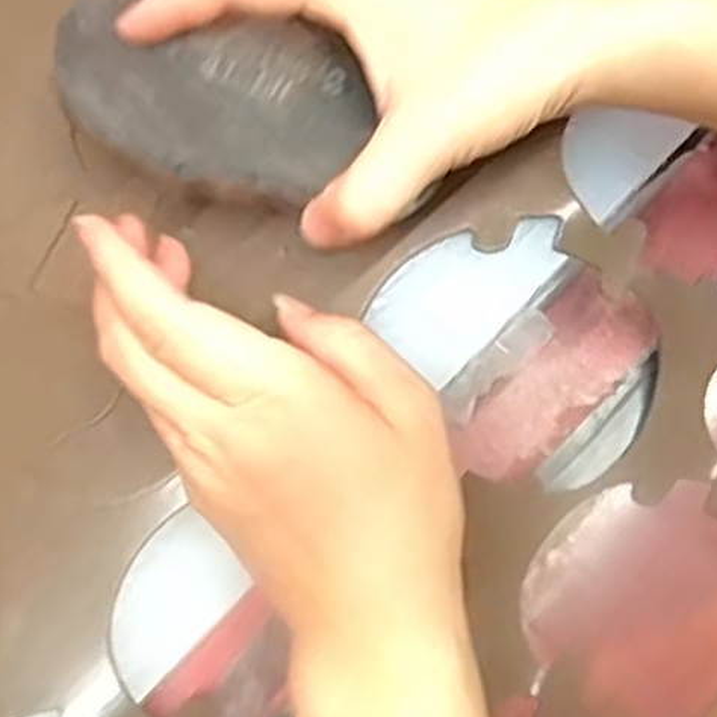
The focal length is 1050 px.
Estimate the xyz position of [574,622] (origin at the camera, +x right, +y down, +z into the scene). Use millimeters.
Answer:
(80, 97, 390)

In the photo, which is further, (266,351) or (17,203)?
(17,203)

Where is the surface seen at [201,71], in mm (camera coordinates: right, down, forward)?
(-49, -90, 326)

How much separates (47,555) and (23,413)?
0.045 m

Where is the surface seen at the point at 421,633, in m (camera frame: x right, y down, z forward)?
(0.017, 0.074, 0.289)

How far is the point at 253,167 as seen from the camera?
312 millimetres

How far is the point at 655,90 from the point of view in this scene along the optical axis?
29.9 centimetres

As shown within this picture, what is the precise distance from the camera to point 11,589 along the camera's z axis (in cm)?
33.4

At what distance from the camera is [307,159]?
0.317 m

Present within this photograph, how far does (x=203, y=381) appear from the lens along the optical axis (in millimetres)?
288

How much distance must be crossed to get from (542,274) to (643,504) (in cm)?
10.8

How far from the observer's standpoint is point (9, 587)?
33.4 centimetres

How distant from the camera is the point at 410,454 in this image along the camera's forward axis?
295mm

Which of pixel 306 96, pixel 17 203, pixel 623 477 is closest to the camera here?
pixel 306 96

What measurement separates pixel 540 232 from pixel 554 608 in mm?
141

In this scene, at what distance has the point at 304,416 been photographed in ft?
0.930

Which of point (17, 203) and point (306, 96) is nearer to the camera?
point (306, 96)

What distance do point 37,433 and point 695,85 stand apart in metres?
0.230

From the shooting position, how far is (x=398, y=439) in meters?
0.295

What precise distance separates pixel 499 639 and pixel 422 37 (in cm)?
22.5

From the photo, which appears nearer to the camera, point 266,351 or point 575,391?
point 266,351

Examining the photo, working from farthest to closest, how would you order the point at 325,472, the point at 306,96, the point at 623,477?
the point at 623,477, the point at 306,96, the point at 325,472

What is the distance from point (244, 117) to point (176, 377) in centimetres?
8.5
